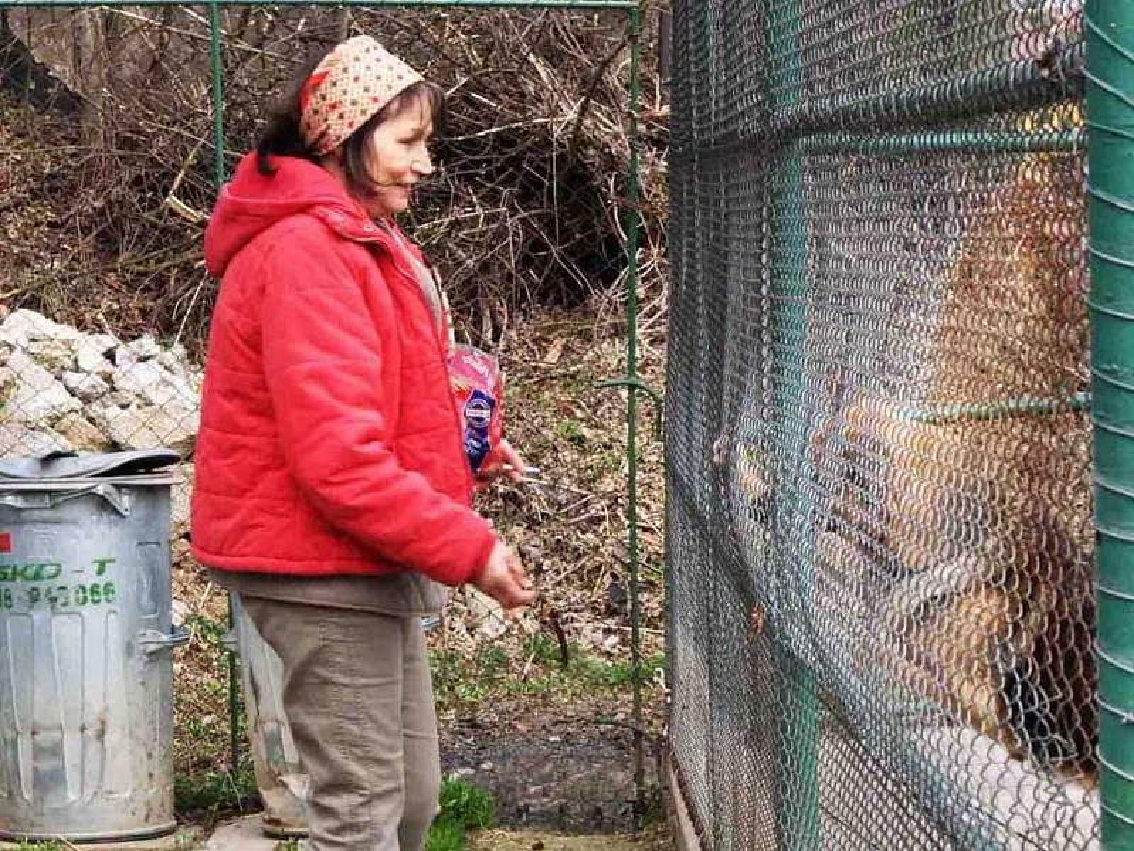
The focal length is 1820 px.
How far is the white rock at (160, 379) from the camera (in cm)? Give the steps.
Endpoints: (116, 369), (198, 400)
Actual size ≈ 40.2 cm
Size in pixels = √((198 - 116)² + (400 - 369)²) = 88 px
Distance from the camera = focal length × actual size / size in pixels = 1820 × 40.2 / 88 = 831.4 cm
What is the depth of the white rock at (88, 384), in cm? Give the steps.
Endpoints: (61, 381), (109, 386)
Actual size ≈ 21.9 cm
Size in pixels = √((109 - 61)² + (386 - 381)²) = 48 px
Distance from the camera = focal length × actual size / size in pixels = 1820 × 21.9 / 48 = 830.4 cm
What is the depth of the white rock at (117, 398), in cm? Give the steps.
Endpoints: (100, 397), (135, 401)
Actual size ≈ 16.1 cm
Size in pixels = √((135 - 100)² + (401 - 397)²) = 35 px
Distance from the camera = focal length × actual size / size in pixels = 1820 × 16.1 / 35 = 837.2 cm
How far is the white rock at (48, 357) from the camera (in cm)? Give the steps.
Endpoints: (31, 341), (75, 370)
Actual size ≈ 24.7 cm
Size in pixels = √((75 - 31)² + (370 - 341)²) = 53 px
Distance from the camera = focal length × actual size / size in pixels = 1820 × 24.7 / 53 = 848.2 cm
